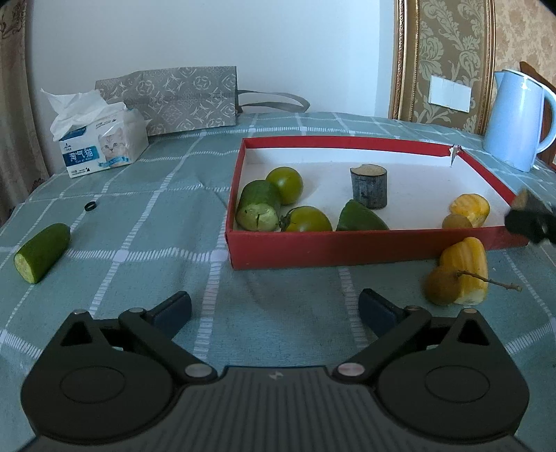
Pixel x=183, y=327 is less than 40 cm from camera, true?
Yep
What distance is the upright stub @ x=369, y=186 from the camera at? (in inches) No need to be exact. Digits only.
9
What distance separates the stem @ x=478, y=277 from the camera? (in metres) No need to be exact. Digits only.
0.13
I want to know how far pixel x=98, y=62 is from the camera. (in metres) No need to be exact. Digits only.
0.56
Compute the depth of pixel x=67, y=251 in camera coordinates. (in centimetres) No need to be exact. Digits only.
19
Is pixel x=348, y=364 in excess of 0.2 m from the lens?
Nope
